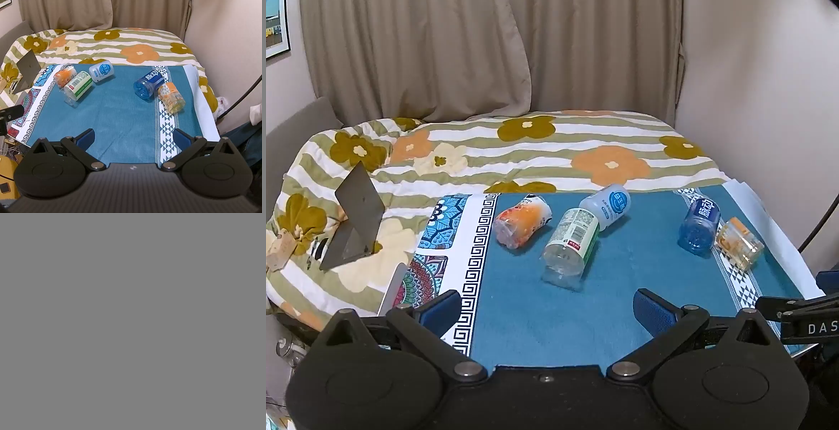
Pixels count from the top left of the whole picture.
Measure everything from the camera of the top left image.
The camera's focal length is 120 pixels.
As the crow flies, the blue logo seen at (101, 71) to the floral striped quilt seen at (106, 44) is 66.8 cm.
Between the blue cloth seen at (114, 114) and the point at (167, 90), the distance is 16.1 cm.
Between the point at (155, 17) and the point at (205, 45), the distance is 67.8 cm.
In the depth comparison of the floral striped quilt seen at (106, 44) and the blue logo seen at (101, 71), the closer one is the blue logo.
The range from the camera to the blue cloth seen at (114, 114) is 33.8 cm.
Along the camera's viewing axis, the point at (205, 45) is 85.3 cm out.
